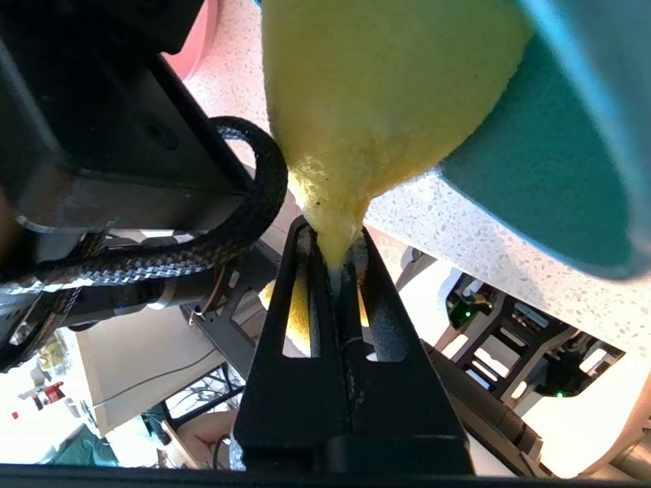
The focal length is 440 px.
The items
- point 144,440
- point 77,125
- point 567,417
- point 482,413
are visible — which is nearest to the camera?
point 77,125

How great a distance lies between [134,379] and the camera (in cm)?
154.2

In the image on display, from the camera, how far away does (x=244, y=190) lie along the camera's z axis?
0.353ft

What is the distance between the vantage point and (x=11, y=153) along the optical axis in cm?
7.2

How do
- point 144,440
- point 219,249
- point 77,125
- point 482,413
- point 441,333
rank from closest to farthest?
point 77,125 < point 219,249 < point 482,413 < point 441,333 < point 144,440

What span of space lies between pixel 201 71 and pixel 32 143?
0.417 metres

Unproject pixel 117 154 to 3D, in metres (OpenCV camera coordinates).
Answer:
(-0.040, -0.017, 0.081)

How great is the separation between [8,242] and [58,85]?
4.7 cm

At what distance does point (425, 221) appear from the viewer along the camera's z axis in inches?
13.15

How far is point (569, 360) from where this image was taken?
3.419 feet

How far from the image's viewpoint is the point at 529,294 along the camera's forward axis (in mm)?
302

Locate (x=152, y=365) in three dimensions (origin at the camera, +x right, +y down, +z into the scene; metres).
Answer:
(-0.671, 0.470, 1.625)

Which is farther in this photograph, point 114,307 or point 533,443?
point 533,443

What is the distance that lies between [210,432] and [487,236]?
6.868 feet

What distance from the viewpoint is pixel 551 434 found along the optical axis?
104.4cm

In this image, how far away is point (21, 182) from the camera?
0.232ft

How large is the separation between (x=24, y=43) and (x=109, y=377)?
66.24 inches

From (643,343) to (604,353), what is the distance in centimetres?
81.0

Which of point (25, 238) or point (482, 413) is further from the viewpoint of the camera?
point (482, 413)

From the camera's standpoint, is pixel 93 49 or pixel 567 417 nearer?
pixel 93 49

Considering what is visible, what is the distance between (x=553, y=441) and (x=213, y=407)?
167.0 centimetres

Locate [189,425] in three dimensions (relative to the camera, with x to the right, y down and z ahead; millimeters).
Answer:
(-650, 866, 2016)

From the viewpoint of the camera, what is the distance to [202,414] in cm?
213.3
